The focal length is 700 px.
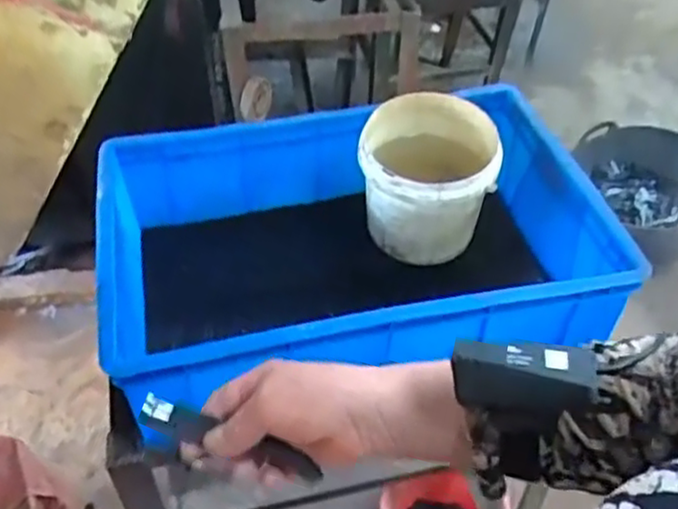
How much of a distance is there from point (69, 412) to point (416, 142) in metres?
1.015

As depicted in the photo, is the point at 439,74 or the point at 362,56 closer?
the point at 362,56

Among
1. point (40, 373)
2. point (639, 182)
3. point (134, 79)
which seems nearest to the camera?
point (134, 79)

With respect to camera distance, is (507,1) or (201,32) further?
(507,1)

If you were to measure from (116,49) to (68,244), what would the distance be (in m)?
0.581

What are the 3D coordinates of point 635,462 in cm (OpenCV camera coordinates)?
(15.5, 10.9, 36.5)

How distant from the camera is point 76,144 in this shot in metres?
1.269

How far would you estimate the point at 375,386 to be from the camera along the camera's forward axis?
0.407 metres

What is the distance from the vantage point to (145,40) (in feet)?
3.982

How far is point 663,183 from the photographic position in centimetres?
186.8

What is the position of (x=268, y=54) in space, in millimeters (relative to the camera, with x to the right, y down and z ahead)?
(-191, -545, 1899)

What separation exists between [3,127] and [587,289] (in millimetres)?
1049

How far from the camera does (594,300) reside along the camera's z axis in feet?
2.226

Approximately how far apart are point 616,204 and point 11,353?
1.523 meters

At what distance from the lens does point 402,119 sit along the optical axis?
86.5 centimetres

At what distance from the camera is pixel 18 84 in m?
1.178

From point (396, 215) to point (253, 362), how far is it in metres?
0.278

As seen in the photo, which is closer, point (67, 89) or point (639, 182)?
point (67, 89)

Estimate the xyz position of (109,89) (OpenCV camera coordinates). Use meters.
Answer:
(-0.405, -0.291, 1.233)

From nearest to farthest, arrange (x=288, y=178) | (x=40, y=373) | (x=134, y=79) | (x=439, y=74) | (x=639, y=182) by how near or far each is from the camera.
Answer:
(x=288, y=178) < (x=134, y=79) < (x=40, y=373) < (x=639, y=182) < (x=439, y=74)

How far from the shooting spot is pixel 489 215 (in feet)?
3.173

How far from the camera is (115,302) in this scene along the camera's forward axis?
657 millimetres

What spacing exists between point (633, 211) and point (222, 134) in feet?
4.263
